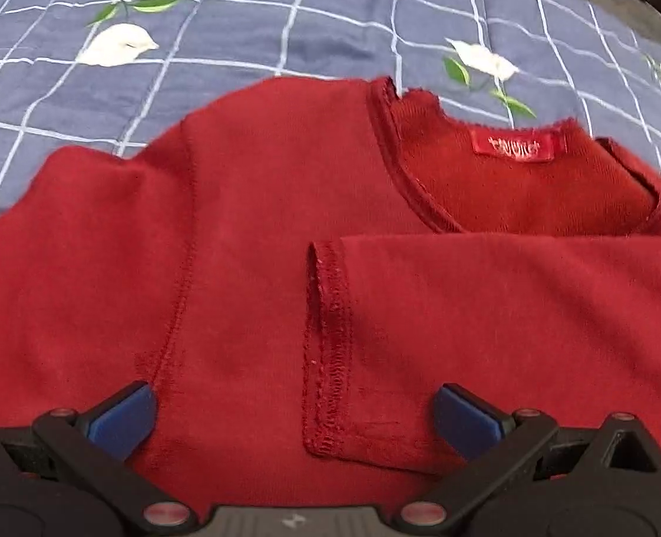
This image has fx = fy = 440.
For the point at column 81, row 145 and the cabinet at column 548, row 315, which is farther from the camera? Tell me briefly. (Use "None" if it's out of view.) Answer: None
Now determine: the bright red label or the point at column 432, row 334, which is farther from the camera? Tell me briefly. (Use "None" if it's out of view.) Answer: The bright red label lies farther out.
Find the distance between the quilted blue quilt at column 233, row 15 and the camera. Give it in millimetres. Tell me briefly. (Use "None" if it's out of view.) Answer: Looks like 247 millimetres.
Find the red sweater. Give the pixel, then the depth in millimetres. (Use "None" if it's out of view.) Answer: column 245, row 250, 165 millimetres
